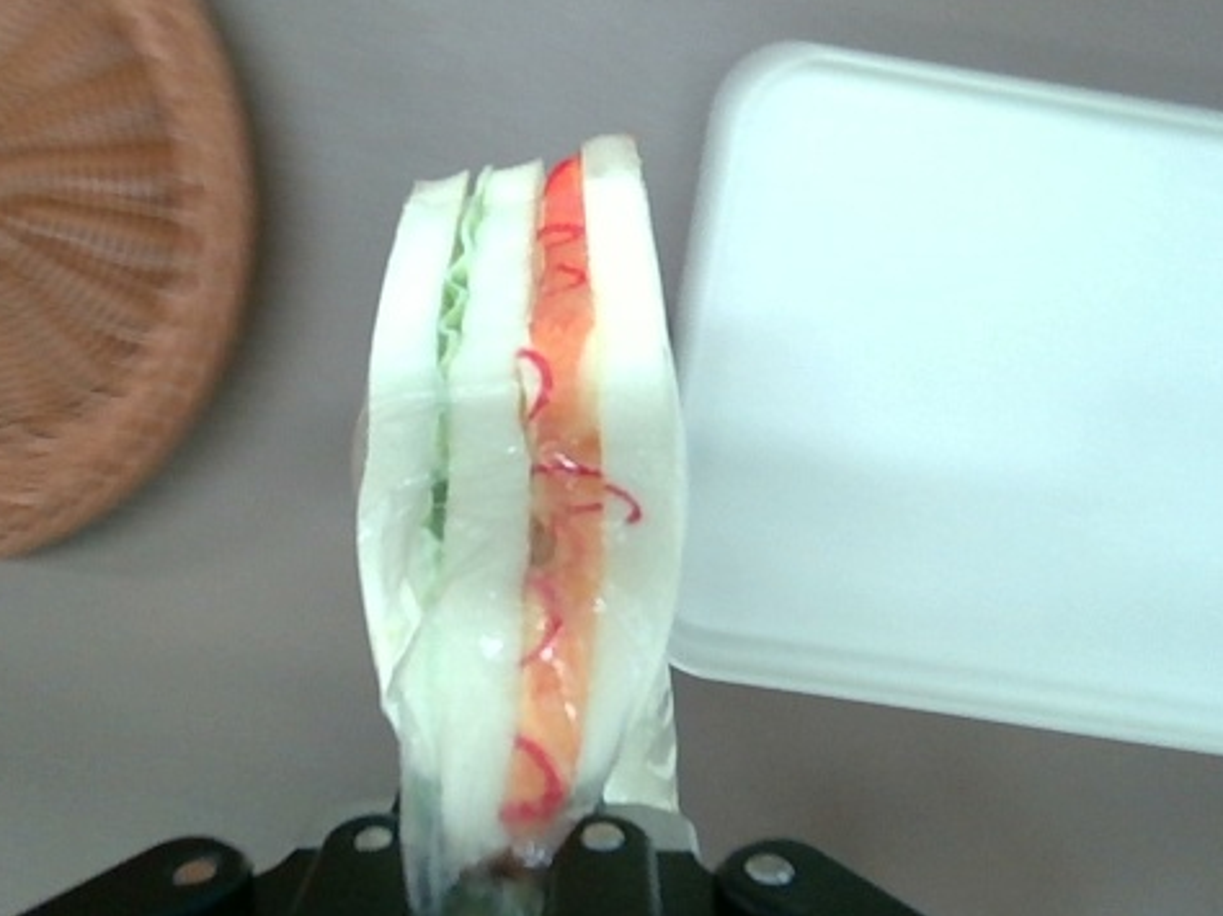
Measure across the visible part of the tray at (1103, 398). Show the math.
True size ≈ 27.3 cm
Edge pixels: (1017, 724), (1110, 97)
Size in the image = √((1110 − 1017)² + (724 − 97)²) = 634 px
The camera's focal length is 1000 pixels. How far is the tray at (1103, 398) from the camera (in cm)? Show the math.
Depth = focal length × true size / size in the image = 1000 × 27.3 / 634 = 43.1 cm
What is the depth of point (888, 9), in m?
0.394
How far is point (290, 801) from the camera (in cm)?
47.1
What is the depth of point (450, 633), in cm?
13.1
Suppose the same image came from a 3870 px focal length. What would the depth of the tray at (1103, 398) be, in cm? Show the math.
Depth = focal length × true size / size in the image = 3870 × 27.3 / 634 = 166.6 cm
